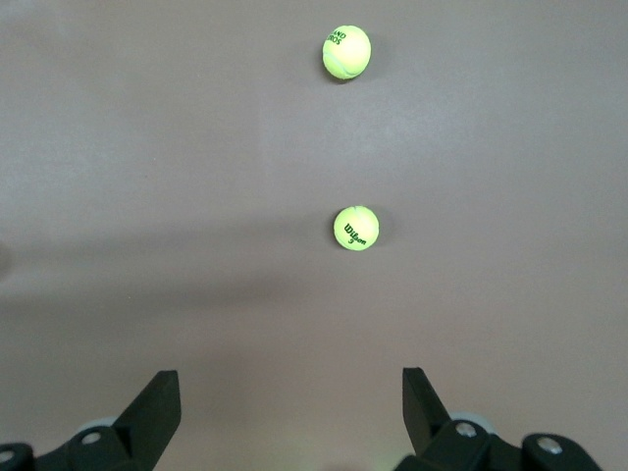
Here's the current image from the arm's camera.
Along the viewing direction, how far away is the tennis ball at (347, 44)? ~50.6 cm
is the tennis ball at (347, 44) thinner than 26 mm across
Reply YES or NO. NO
